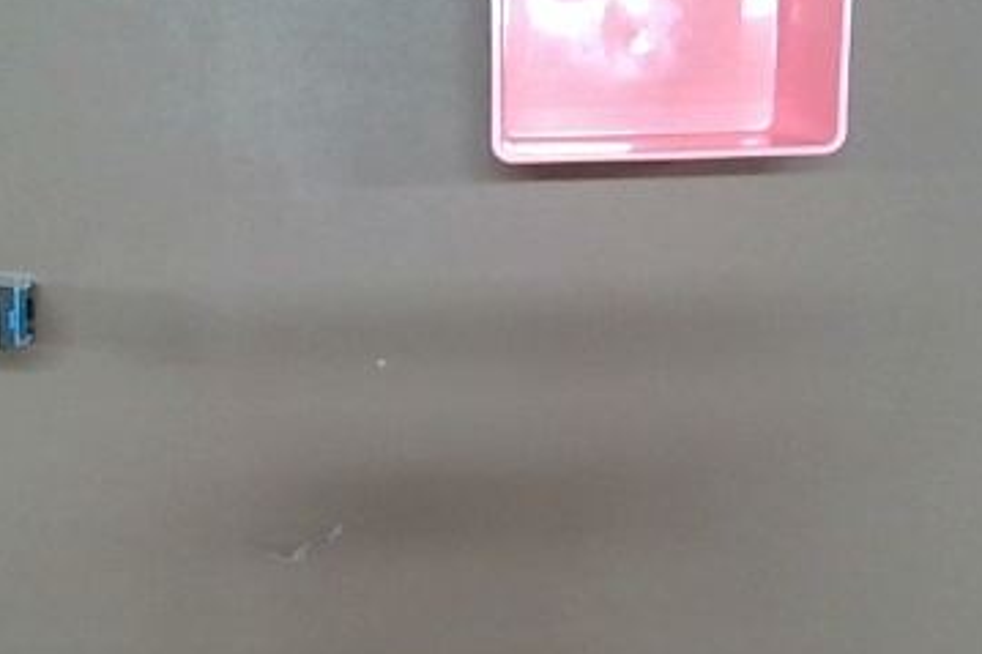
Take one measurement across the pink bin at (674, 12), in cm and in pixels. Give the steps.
Real span ≈ 15.3 cm
Opposite edges: (493, 20), (849, 12)
Span in the image = √((849 - 493)² + (20 - 12)²) = 356 px
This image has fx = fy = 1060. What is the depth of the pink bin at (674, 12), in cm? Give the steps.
Depth = focal length · real span / span in the image = 1060 · 15.3 / 356 = 45.6 cm
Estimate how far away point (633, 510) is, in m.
0.54
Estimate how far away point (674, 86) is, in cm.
49.5
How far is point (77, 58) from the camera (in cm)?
50.4
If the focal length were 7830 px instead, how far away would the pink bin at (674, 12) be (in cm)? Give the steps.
Depth = focal length · real span / span in the image = 7830 · 15.3 / 356 = 336.5 cm
